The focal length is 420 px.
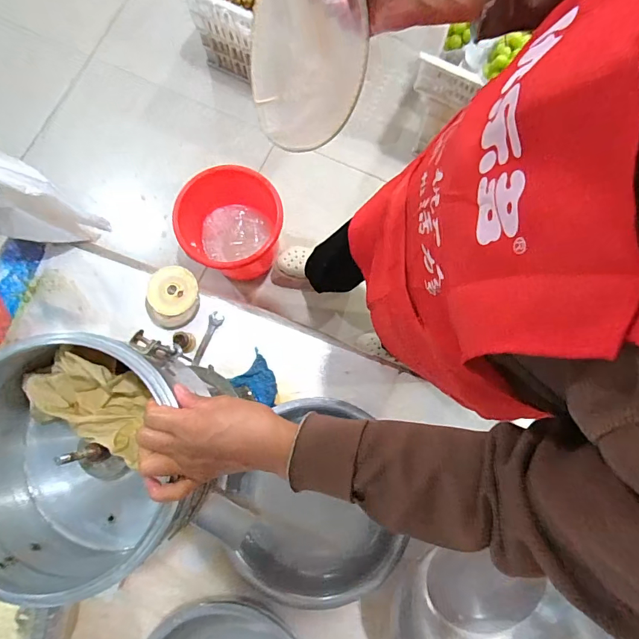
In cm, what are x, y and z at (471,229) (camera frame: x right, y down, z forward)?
(10.3, -6.1, 28.4)

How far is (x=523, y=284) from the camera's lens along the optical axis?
0.771 feet

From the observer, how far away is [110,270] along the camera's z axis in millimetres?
865

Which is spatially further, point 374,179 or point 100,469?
point 374,179

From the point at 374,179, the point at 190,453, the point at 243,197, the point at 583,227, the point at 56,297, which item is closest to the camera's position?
the point at 583,227

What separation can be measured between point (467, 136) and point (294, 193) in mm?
1114

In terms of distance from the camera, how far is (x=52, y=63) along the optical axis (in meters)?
1.81

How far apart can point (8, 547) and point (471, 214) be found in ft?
1.83

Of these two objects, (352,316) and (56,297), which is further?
(352,316)

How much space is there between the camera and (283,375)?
2.682 feet

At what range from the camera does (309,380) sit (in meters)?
0.82

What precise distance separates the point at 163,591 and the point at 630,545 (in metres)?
0.79

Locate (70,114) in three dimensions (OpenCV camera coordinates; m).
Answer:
(-0.830, -0.683, 1.386)

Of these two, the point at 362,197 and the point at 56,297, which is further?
the point at 362,197

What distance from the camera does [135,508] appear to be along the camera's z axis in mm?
511

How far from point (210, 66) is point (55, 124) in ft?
1.88

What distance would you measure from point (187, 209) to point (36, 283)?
1.438 ft

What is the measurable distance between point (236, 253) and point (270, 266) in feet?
0.38

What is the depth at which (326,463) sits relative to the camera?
0.38m

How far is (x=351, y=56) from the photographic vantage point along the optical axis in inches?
16.76

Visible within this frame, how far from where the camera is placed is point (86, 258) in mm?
868

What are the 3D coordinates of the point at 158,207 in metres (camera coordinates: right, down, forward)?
(-0.543, -0.378, 1.401)

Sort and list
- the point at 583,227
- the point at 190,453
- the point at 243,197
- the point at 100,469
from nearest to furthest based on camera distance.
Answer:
the point at 583,227 < the point at 190,453 < the point at 100,469 < the point at 243,197
